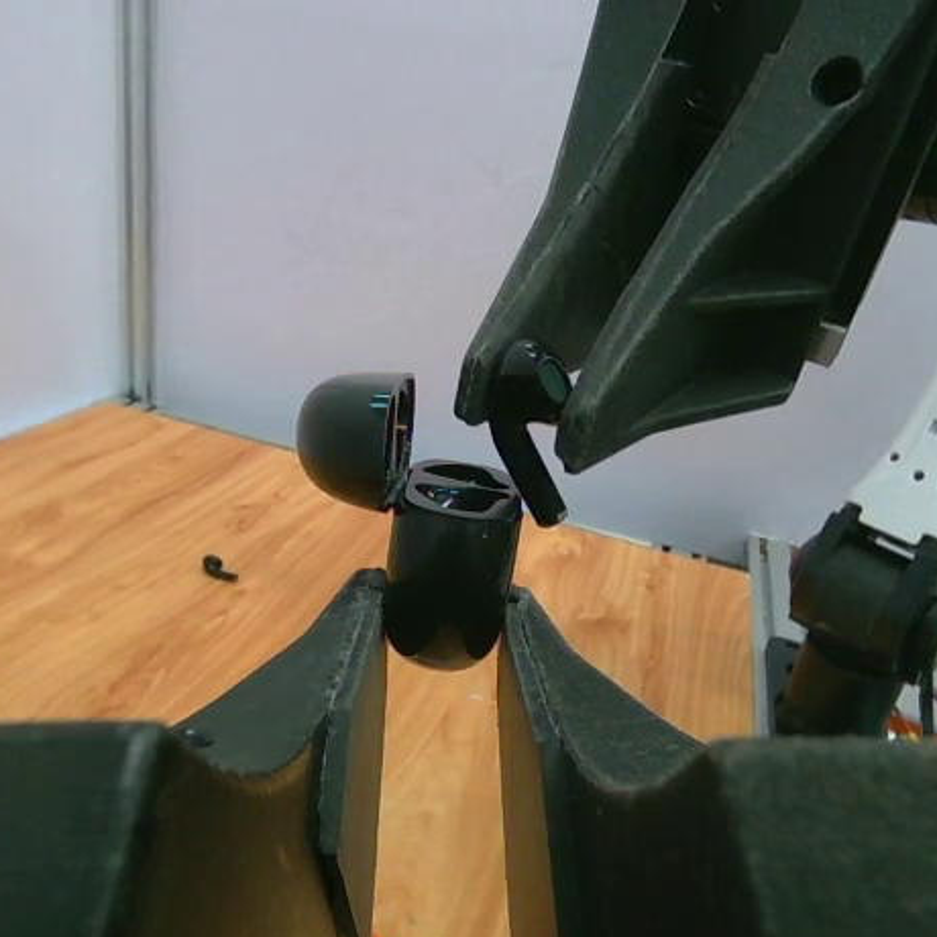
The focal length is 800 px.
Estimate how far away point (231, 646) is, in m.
0.525
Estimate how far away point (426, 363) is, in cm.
86.0
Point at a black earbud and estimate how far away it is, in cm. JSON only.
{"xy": [530, 388], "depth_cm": 13.0}
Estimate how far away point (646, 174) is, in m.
0.152
